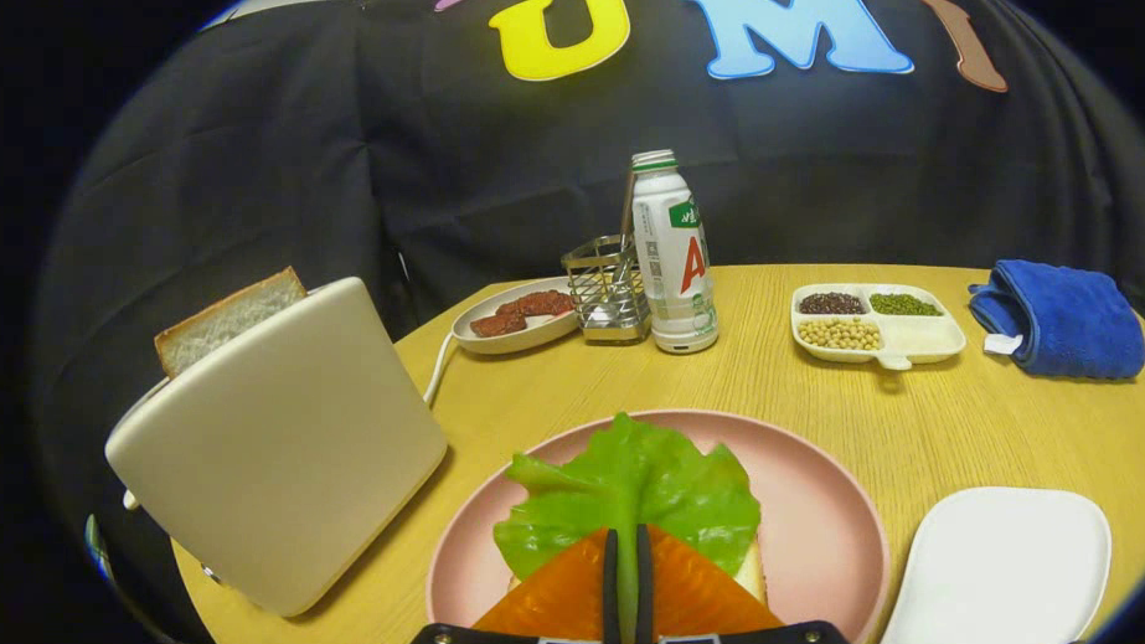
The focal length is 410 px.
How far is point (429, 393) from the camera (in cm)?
40.2
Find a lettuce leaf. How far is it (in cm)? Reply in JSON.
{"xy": [676, 477], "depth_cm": 17.6}
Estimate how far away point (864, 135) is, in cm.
47.0
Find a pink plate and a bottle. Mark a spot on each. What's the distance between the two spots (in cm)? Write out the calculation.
Pink plate: pixel (825, 549), depth ≈ 15.4 cm
Bottle: pixel (671, 241), depth ≈ 32.3 cm
Gap in the image plane ≈ 22.5 cm
Depth gap = 32.3 - 15.4 = 16.9 cm
Distance = sqrt(gap in the image plane^2 + depth gap^2) = sqrt(22.5^2 + 16.9^2) = 28.1 cm
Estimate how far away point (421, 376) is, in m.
0.462
